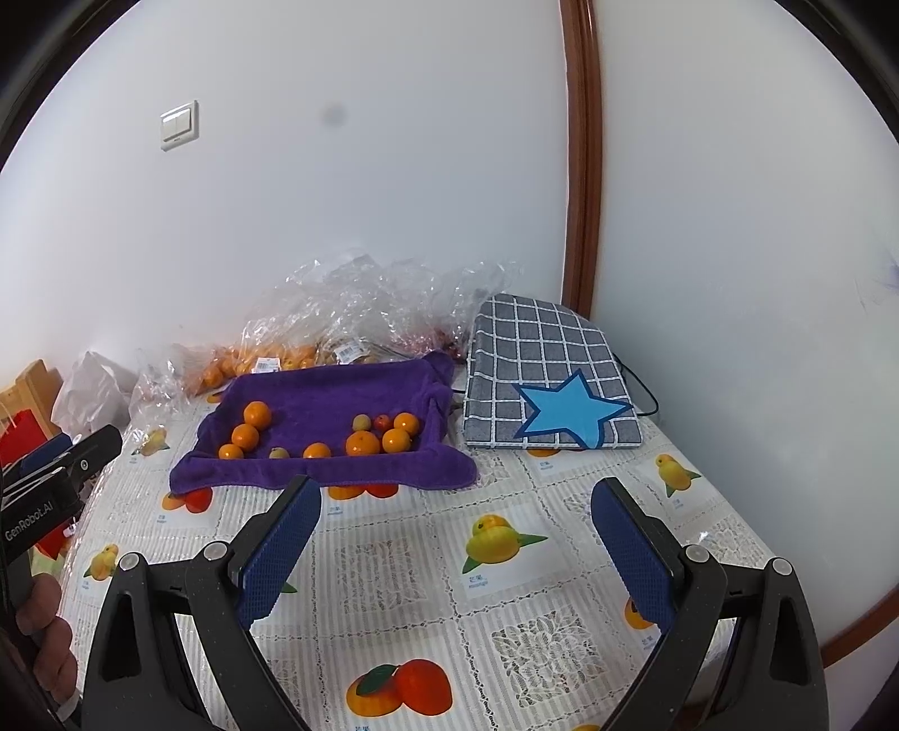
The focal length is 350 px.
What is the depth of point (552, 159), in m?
0.595
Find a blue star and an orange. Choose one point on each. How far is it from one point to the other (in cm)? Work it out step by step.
Blue star: pixel (569, 407), depth ≈ 45.3 cm
Orange: pixel (360, 442), depth ≈ 39.0 cm
Gap in the image plane ≈ 26.8 cm
Depth gap = 45.3 − 39.0 = 6.3 cm
Total distance = √(gap in the image plane² + depth gap²) = √(26.8² + 6.3²) = 27.5 cm
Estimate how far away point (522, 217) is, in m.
0.652
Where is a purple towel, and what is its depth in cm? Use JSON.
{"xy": [313, 404], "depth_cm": 49.9}
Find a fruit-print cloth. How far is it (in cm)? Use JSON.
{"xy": [532, 640], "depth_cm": 22.2}
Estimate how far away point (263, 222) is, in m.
0.529
